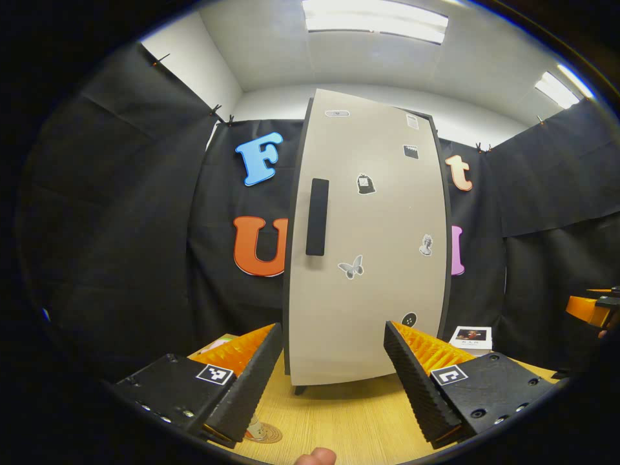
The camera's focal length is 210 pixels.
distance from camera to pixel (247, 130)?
Roughly 107.5 centimeters.
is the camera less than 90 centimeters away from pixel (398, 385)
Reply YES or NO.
YES.
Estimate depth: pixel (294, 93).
Roughly 171.0 centimeters.
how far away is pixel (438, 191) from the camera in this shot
Roughly 41.1 centimeters.
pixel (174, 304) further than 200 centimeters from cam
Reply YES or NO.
NO.
